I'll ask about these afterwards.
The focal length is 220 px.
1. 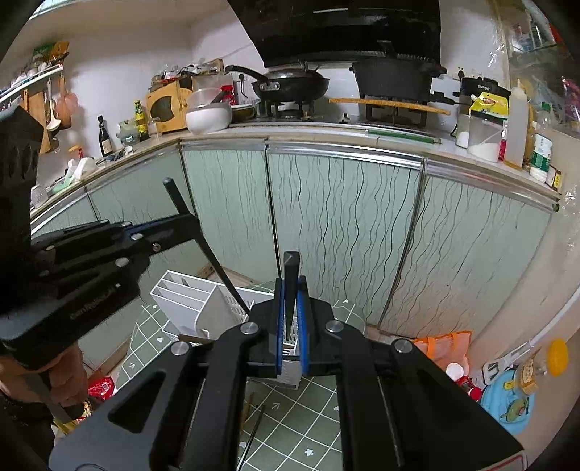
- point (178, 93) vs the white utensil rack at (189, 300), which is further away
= point (178, 93)
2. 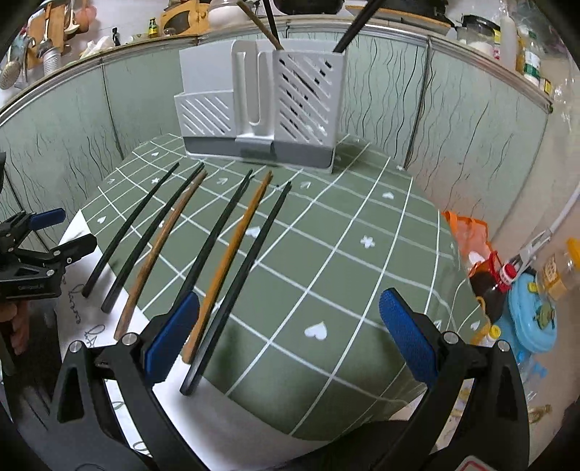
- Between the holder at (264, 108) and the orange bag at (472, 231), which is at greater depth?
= orange bag
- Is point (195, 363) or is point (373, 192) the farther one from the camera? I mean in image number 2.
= point (373, 192)
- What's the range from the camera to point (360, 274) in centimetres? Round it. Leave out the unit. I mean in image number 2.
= 18
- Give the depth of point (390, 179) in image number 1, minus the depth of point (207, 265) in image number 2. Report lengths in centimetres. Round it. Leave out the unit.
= 32
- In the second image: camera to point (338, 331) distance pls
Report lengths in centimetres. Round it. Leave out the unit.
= 14
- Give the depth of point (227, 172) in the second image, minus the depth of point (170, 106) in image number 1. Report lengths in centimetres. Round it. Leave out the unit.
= -64
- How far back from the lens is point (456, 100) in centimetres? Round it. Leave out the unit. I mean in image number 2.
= 40
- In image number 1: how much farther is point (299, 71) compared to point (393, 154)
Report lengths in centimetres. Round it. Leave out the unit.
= 20
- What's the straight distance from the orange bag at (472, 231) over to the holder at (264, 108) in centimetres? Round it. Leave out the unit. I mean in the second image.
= 66
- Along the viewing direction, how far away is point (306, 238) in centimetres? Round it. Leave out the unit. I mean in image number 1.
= 75
